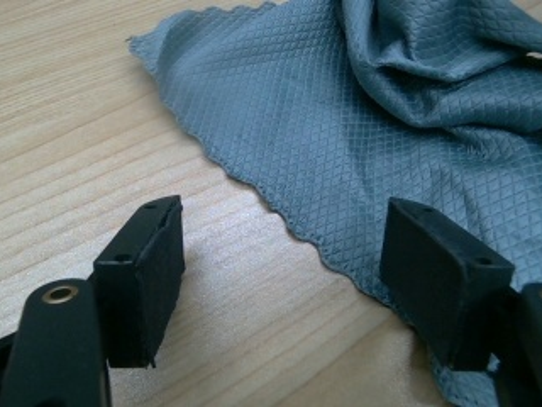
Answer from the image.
Query: how far point x=459, y=124 from point x=253, y=202
[1] 7.9 centimeters
[2] 14.9 centimeters
Result: [1]
Query: point x=253, y=202 further than 26 centimeters from cam
[1] Yes
[2] No
Result: [2]
Query: I'd like the distance from the camera to point x=459, y=124.
[1] 20.1 centimeters
[2] 13.4 centimeters
Result: [2]
Query: Find the distance between point x=471, y=163 and the camera.
[1] 11.6 centimeters
[2] 19.0 centimeters
Result: [1]
Query: For this image, determine the depth of point x=370, y=161.
[1] 13.0 centimeters
[2] 24.0 centimeters
Result: [1]
Query: Given point x=314, y=214 and point x=326, y=68, return the one farther from the camera.
[1] point x=326, y=68
[2] point x=314, y=214
Result: [1]
Query: Based on this photo, what's the distance between point x=158, y=131 and point x=471, y=163?
[1] 10.5 centimeters
[2] 2.4 centimeters
[3] 5.1 centimeters
Result: [1]
